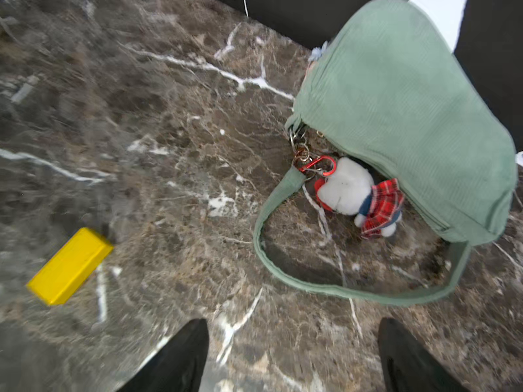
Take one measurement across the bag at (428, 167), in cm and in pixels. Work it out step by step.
Real span ≈ 25.5 cm
Edge pixels: (285, 125), (512, 193)
Span in pixels = √((512 − 285)² + (193 − 125)²) = 237 px
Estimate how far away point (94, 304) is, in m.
0.202
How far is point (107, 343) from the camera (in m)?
0.194
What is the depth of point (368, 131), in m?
0.221
